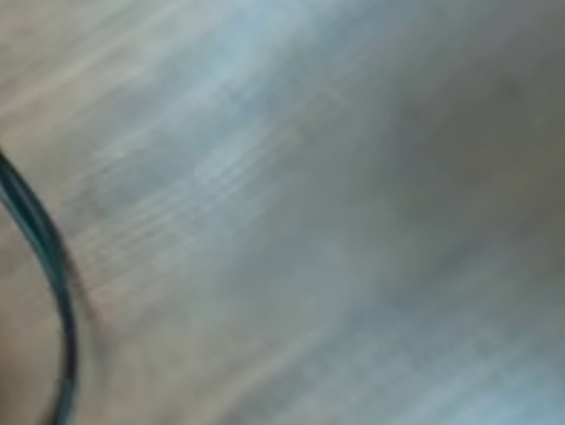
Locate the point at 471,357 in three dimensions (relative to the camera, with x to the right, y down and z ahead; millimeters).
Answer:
(66, 52, 334)

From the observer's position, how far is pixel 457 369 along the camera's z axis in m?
0.335

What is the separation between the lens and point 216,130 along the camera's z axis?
327mm

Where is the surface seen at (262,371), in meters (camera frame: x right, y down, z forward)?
(-0.008, 0.059, 0.342)

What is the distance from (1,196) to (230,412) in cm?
11.7

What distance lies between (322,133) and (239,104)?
0.099ft

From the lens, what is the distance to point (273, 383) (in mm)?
343

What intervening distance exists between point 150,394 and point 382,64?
0.147 meters

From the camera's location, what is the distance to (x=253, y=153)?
0.327m

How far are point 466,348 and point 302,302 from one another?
0.195ft

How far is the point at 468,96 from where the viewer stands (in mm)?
317

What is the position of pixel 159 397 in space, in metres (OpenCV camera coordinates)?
(-0.047, 0.071, 0.348)

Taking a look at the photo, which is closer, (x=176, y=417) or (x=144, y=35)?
(x=144, y=35)

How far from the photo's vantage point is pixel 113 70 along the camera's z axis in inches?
12.85

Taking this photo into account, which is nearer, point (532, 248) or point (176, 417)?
point (532, 248)

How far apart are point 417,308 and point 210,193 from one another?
0.273 ft

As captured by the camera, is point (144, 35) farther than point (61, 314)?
No

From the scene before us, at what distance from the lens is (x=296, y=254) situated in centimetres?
33.3

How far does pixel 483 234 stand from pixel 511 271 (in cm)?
1.6

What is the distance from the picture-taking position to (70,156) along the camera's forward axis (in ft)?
1.093

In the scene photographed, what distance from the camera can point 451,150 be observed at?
0.321 metres
